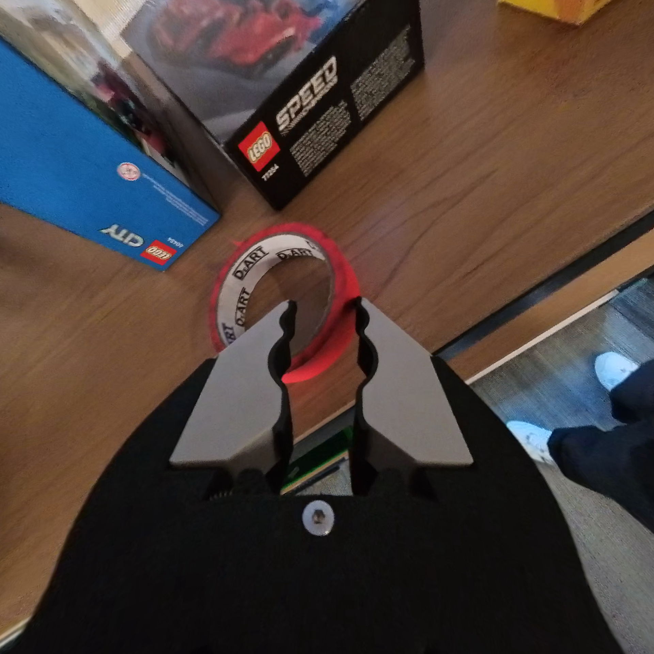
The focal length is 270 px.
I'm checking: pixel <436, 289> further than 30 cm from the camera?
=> No.
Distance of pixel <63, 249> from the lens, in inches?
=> That's 13.2 in.
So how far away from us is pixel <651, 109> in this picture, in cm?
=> Maybe 12.8 cm.
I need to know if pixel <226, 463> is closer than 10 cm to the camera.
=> Yes.
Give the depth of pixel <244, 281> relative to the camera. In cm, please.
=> It's 18.9 cm away.
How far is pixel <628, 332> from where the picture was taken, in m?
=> Roughly 1.005 m from the viewpoint.
